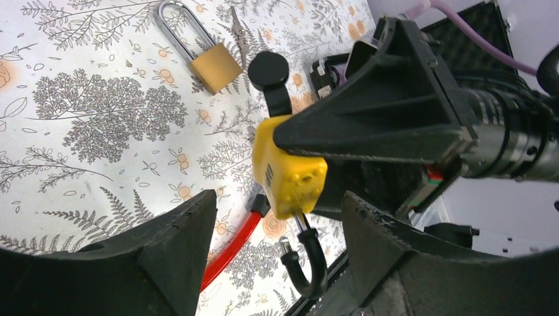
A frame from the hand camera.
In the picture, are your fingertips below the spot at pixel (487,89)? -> yes
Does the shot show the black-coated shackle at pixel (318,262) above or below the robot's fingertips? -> below
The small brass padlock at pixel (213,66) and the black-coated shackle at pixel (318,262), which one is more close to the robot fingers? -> black-coated shackle
